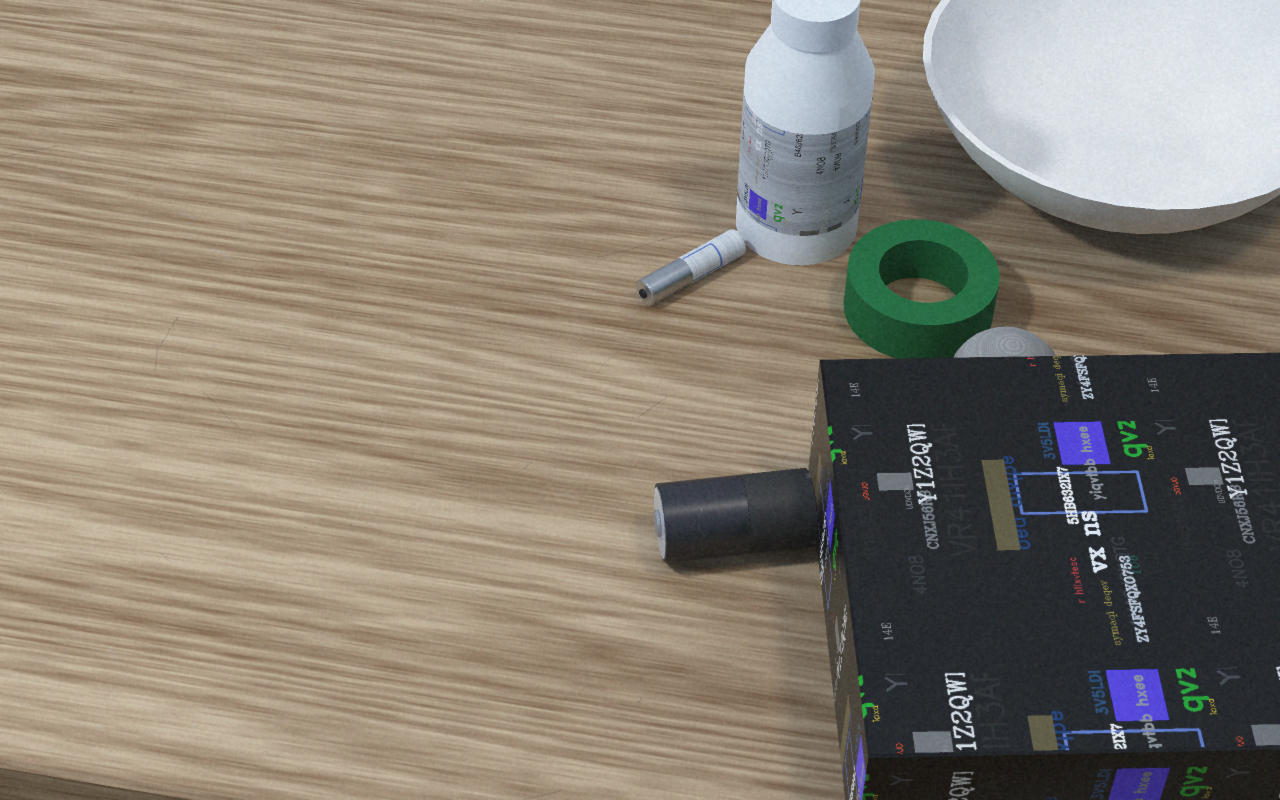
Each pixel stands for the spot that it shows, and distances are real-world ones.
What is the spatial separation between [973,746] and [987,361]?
15.0cm

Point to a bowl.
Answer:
(1115, 105)

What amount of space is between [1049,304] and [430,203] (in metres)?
0.234

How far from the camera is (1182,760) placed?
0.653 m

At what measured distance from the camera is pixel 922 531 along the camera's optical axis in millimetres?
701

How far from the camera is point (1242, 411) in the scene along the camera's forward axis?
73.7 centimetres

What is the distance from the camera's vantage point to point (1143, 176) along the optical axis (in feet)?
2.916

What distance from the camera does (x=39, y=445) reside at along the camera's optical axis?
2.602 ft

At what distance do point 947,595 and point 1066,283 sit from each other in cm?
20.8

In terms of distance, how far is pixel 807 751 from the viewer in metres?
0.714

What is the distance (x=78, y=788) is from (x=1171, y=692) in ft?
1.073

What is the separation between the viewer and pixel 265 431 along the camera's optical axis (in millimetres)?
799

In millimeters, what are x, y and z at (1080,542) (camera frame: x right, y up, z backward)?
(132, -43, -699)

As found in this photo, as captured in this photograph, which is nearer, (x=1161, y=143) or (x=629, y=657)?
(x=629, y=657)

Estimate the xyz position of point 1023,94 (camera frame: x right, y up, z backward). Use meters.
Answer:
(0.151, 0.120, -0.917)

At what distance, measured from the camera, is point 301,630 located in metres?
0.742

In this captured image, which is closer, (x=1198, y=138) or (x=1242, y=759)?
(x=1242, y=759)
